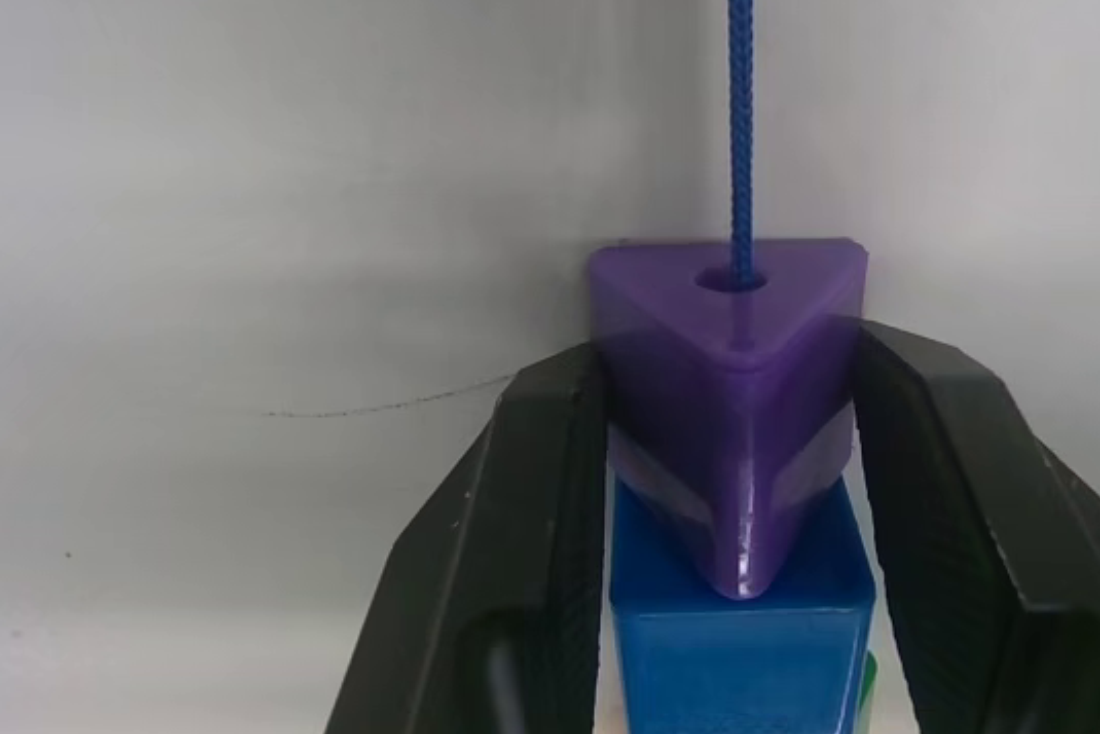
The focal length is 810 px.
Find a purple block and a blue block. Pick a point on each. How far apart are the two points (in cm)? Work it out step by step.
Purple block: pixel (730, 387), depth: about 7.4 cm
Blue block: pixel (739, 665), depth: about 9.2 cm
Difference in the image plane: about 3.4 cm
Depth difference = 9.2 - 7.4 = 1.8 cm
Distance = sqrt(difference in the image plane^2 + depth difference^2) = sqrt(3.4^2 + 1.8^2) = 3.8 cm
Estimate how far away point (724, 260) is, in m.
0.09
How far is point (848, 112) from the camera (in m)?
0.09
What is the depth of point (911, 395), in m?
0.07
